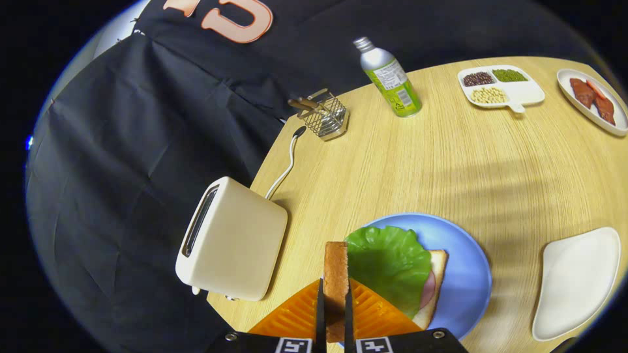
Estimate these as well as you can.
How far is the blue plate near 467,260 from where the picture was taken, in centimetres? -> 16.1 centimetres.
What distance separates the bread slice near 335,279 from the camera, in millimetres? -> 124 millimetres.
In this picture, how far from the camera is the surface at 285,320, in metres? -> 0.081 metres.
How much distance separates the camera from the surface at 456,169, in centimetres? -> 24.9 centimetres.
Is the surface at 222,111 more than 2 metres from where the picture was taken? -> No.
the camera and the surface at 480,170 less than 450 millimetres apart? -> Yes.
